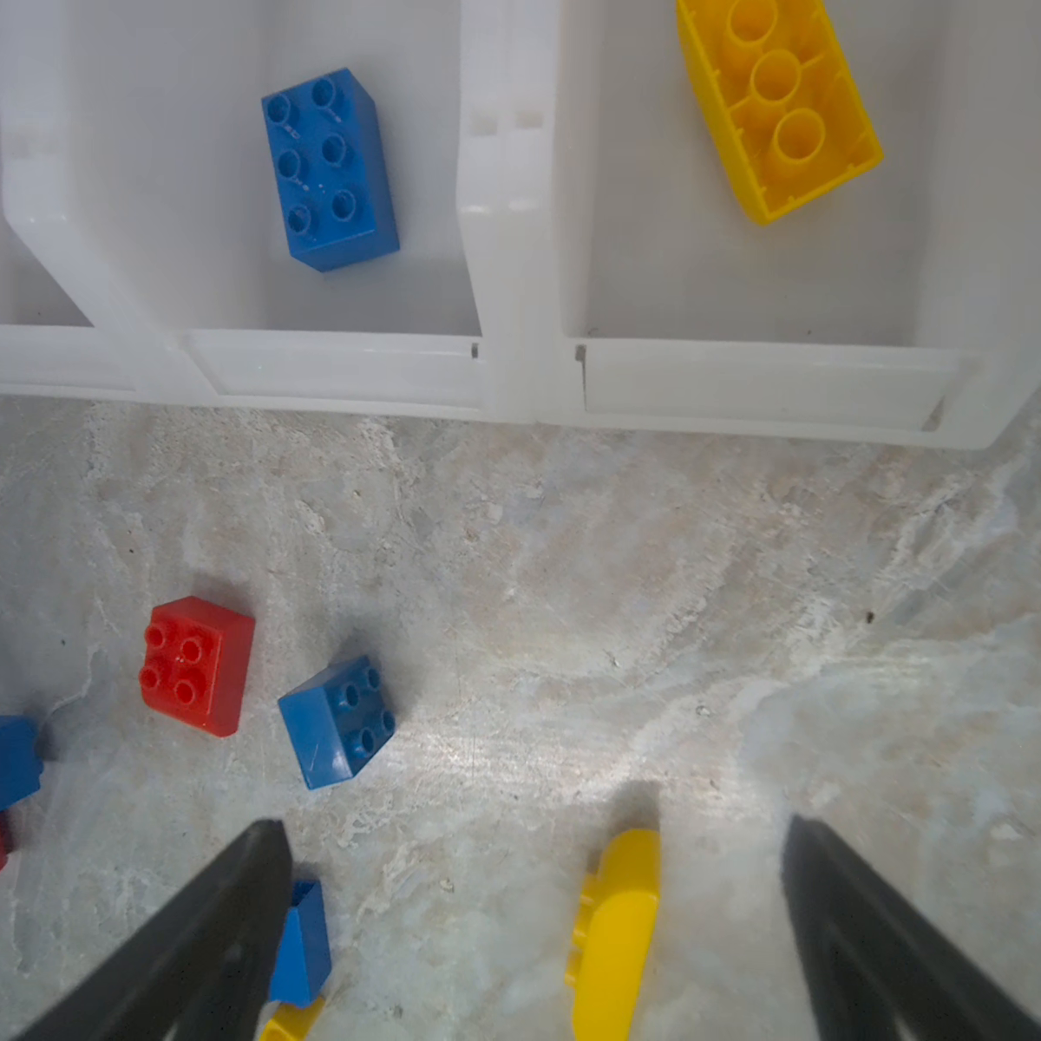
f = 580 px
- If the picture were mirrored horizontally, on which side of the yellow curved plastic brick at column 617, row 921 would the blue eight-stud plastic brick at column 330, row 166 show up, left or right?
- Right
- As a shutter curtain closes across the frame starting from the left, which is hidden last, the long yellow plastic brick at column 773, row 110 or the blue eight-stud plastic brick at column 330, row 166?
- The long yellow plastic brick
